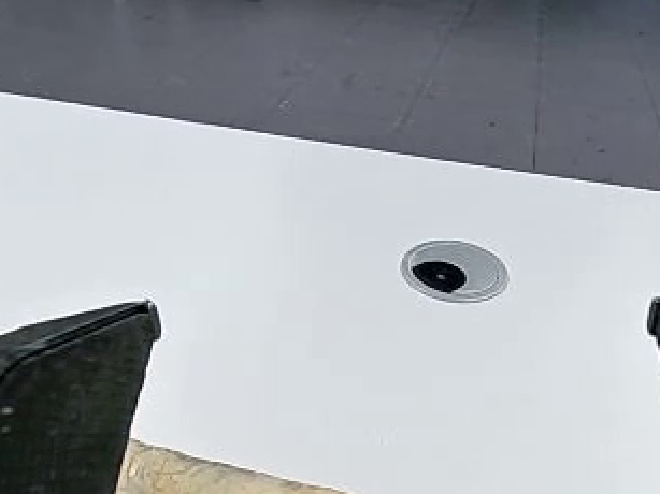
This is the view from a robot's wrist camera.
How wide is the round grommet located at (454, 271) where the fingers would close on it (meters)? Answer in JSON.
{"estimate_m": 0.058}
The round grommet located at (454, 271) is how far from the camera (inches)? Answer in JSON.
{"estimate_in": 14.2}
